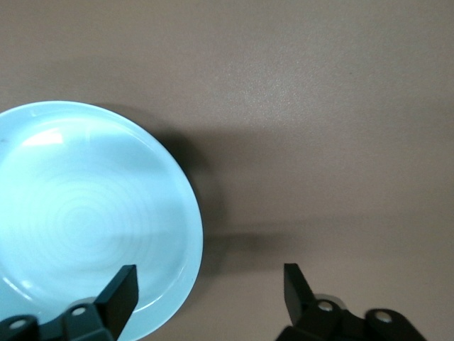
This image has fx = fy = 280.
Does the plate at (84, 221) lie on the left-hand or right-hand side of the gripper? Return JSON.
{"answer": "left"}

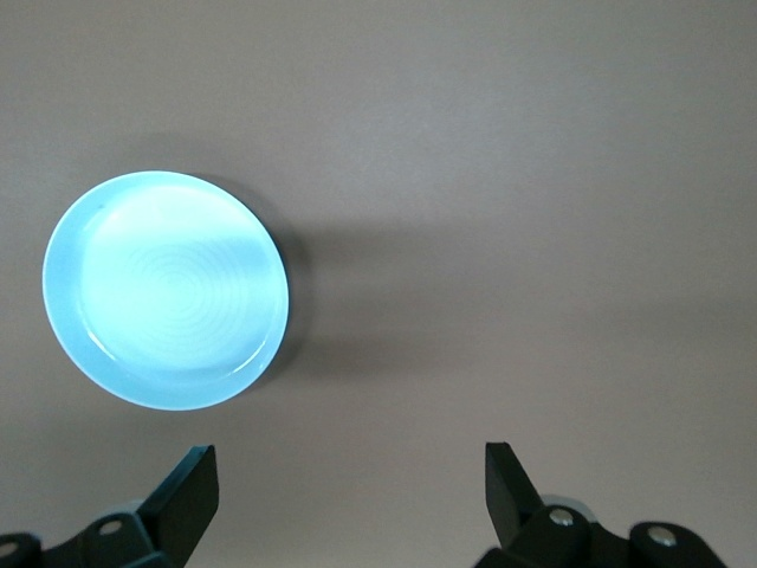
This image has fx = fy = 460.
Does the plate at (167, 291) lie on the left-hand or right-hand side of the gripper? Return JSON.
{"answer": "left"}

